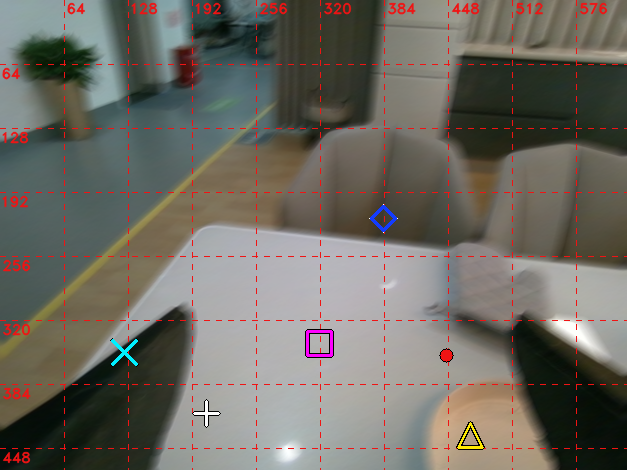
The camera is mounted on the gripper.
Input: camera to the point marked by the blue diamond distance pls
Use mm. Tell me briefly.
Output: 928 millimeters from the camera.
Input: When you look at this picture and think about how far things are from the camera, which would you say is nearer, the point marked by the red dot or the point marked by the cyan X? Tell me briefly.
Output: The nearer one is the point marked by the cyan X.
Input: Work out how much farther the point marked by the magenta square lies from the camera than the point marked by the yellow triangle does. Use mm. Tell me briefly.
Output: About 129 millimeters further away.
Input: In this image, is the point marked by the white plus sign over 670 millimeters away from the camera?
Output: no
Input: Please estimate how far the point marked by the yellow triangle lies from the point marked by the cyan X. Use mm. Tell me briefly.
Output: Best guess: 453 millimeters.
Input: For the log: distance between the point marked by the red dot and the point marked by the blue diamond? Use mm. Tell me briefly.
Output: Roughly 444 millimeters in a straight line.
